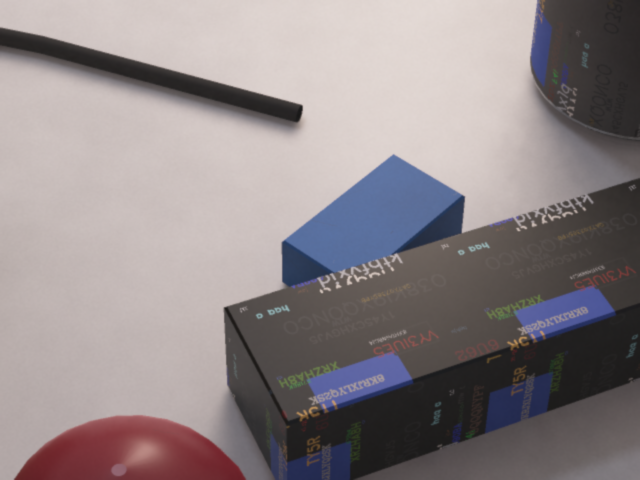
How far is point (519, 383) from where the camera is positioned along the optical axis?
0.47 meters

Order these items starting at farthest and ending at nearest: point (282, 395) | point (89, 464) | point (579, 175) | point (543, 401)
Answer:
point (579, 175)
point (543, 401)
point (282, 395)
point (89, 464)

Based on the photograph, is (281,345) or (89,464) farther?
(281,345)

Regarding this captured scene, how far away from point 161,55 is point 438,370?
19.6cm

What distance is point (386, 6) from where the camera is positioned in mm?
618

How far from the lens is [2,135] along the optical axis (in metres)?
0.57

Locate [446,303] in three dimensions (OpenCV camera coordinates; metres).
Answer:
(0.035, 0.017, 0.469)

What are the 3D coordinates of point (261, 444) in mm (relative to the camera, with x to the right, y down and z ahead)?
(-16, 57, 472)

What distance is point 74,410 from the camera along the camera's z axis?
486 millimetres

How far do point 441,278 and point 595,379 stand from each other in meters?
0.05

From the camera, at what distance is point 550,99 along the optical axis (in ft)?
1.88

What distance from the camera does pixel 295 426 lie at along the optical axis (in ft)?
1.45

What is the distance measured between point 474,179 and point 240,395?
0.401ft

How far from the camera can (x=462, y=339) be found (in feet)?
1.51

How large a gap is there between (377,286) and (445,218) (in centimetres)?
5.5

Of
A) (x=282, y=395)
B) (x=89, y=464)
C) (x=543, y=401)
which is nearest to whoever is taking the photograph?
(x=89, y=464)

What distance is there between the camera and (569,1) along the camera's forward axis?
0.54 m

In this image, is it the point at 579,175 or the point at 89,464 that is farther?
the point at 579,175

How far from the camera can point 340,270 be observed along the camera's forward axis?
0.50 m

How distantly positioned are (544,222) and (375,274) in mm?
53

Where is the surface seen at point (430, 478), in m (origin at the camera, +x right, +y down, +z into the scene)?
(0.030, 0.066, 0.470)

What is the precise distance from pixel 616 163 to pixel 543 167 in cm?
2.4
